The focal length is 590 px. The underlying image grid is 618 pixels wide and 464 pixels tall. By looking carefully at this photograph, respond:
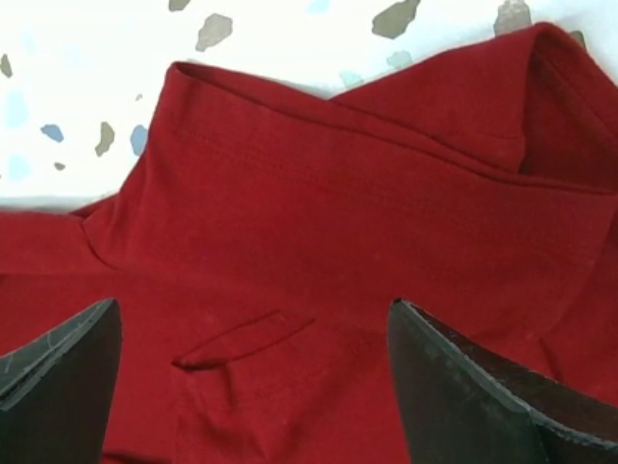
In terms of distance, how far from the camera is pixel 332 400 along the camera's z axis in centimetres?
27.3

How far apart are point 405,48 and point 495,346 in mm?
114

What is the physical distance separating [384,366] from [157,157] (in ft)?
0.449

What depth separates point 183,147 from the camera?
0.837 ft

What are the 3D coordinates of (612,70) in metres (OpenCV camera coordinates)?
(0.097, -0.052, 0.196)

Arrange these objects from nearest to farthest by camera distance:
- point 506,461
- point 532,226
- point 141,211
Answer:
point 506,461, point 532,226, point 141,211

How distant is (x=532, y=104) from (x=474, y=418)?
142 mm

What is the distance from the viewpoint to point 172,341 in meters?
0.299

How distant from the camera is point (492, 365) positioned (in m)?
0.103

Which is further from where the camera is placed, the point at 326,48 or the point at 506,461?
the point at 326,48

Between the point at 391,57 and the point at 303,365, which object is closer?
the point at 391,57

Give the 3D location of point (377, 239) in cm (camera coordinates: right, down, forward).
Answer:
(2.7, 0.3, 23.6)

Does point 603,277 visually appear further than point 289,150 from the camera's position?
No

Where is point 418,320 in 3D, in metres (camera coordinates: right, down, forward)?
(0.023, 0.019, 0.129)

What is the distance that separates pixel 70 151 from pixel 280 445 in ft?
0.609

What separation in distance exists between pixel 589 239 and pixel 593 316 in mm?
39

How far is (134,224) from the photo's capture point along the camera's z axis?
27.4 centimetres

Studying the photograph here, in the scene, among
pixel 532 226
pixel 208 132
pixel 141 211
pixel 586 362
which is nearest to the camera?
pixel 532 226

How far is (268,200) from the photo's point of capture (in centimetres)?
24.9

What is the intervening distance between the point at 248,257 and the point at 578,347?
0.136 meters

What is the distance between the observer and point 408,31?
0.707ft

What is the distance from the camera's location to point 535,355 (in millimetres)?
225

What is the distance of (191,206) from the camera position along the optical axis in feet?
0.866
